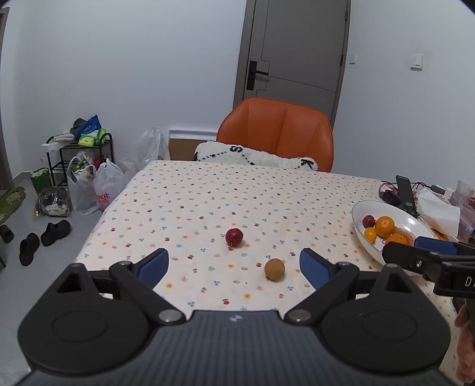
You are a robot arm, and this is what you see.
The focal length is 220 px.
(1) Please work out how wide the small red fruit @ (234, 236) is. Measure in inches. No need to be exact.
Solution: ~1 inch
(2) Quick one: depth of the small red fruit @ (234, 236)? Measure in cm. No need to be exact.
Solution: ~29 centimetres
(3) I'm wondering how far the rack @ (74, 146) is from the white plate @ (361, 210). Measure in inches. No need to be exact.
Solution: ~75 inches
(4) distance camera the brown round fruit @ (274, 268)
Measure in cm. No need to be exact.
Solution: ~25 centimetres
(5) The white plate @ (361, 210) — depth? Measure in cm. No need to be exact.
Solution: ~37 centimetres
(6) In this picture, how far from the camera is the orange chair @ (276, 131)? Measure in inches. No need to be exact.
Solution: ~35 inches
